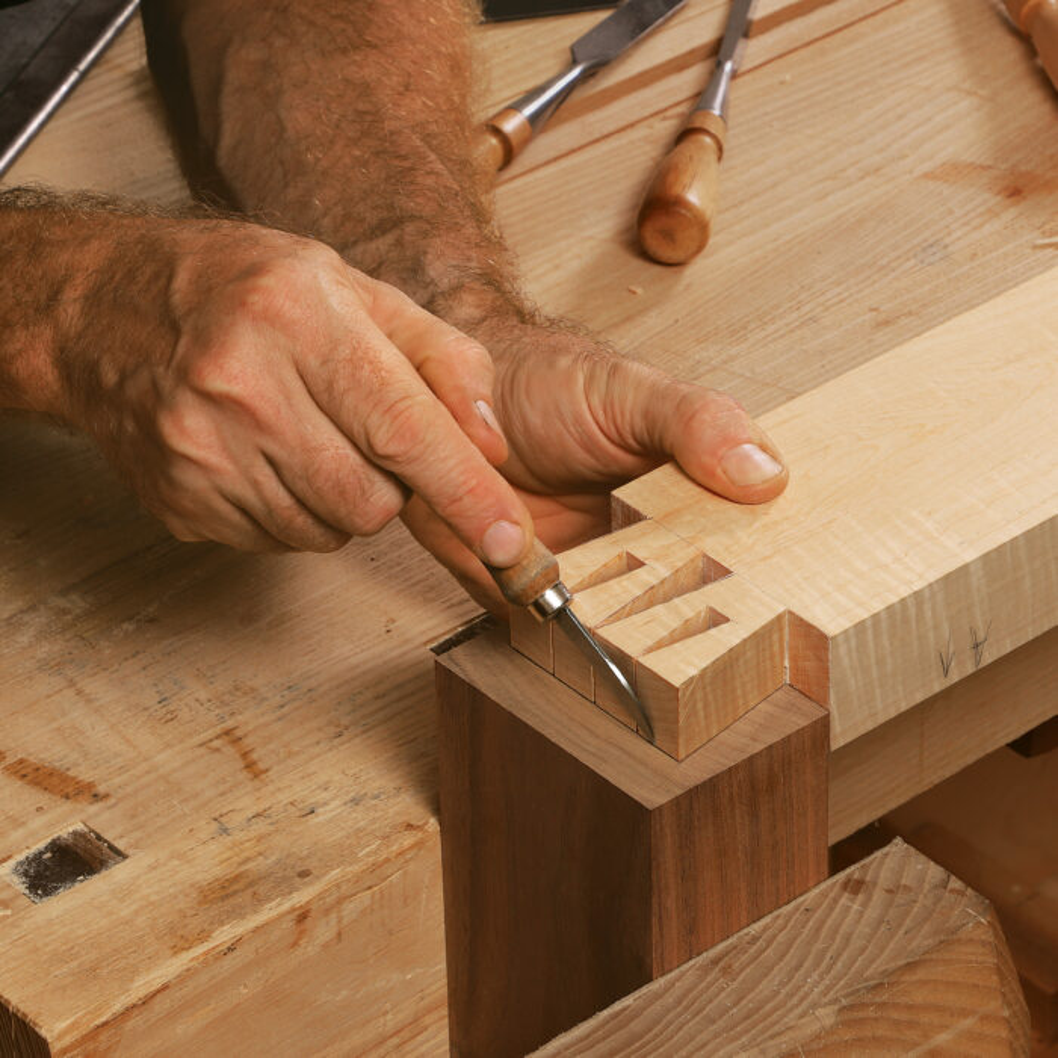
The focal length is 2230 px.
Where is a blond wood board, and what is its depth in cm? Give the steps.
Position in the image: (833, 977)
Endpoints: (538, 1054), (1005, 945)
Size in pixels = √((1005 - 538)² + (1054 - 945)²) = 480 px
Real size ≈ 13.0 cm
Depth = focal length × real size / size in pixels = 2230 × 13.0 / 480 = 60.4 cm
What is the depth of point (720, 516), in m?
0.716
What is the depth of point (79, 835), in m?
0.710
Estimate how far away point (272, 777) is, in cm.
72.7
